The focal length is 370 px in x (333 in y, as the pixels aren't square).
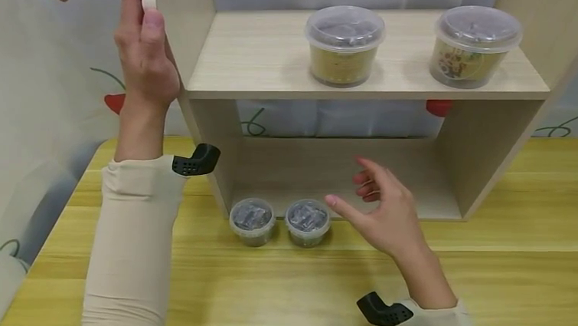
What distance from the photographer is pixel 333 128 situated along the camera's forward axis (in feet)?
2.383

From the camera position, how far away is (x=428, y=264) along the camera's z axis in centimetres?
39.1

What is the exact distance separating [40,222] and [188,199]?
0.857 feet

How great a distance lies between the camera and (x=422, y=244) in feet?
1.324

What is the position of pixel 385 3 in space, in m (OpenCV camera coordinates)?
(0.134, -0.245, 0.503)

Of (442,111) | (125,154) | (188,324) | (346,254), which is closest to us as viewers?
(125,154)

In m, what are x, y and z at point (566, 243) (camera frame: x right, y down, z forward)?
(0.428, 0.138, 0.551)

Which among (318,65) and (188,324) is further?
(188,324)

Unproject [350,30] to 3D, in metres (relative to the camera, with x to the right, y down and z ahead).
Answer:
(0.059, -0.142, 0.351)

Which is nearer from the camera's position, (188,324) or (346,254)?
(188,324)

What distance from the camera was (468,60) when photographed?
346 mm

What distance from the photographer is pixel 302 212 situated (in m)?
0.551

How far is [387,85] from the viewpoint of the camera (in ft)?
1.275

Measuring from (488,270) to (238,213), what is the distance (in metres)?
0.384

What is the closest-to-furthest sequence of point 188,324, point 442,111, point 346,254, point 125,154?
point 125,154
point 188,324
point 346,254
point 442,111

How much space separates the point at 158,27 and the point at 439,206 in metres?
0.510

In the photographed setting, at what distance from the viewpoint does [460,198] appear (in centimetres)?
59.5

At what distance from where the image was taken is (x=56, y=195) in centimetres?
67.0

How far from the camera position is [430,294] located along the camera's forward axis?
14.98 inches

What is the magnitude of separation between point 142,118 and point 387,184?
0.893 feet

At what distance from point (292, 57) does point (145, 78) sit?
172mm

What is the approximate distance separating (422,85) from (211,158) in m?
0.246

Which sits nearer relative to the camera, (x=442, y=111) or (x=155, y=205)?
(x=155, y=205)
